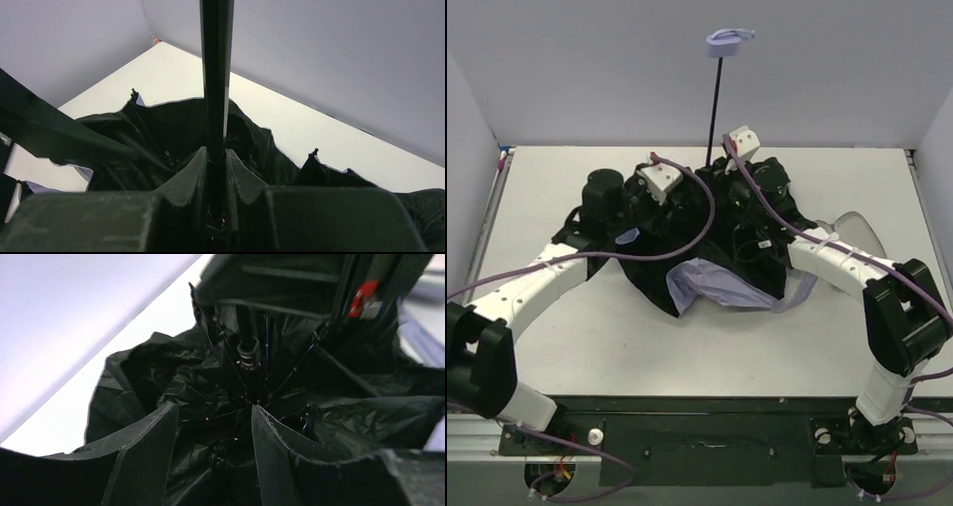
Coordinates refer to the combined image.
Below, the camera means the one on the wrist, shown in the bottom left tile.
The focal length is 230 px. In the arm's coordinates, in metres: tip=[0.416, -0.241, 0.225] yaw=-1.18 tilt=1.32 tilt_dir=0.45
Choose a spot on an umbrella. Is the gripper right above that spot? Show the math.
Umbrella: pixel (157, 375)
Where the gripper would land: (241, 442)
Error right in the picture ≈ -0.098 m
Error up in the picture ≈ 0.079 m
Picture right, in the arm's axes = (cos(yaw), sin(yaw)) = (cos(-1.18), sin(-1.18)) = (0.381, -0.925)
Picture up, in the arm's axes = (-sin(yaw), cos(yaw)) = (0.925, 0.381)
Move = error right × picture right + error up × picture up = -0.098 × (0.381, -0.925) + 0.079 × (0.925, 0.381) = (0.036, 0.121) m
Goal = tip + move = (0.416, -0.241) + (0.036, 0.121) = (0.452, -0.120) m
Length of the move = √(0.036² + 0.121²) = 0.126 m
Lined up (within 0.02 m)? 0.126 ≥ 0.02, so no
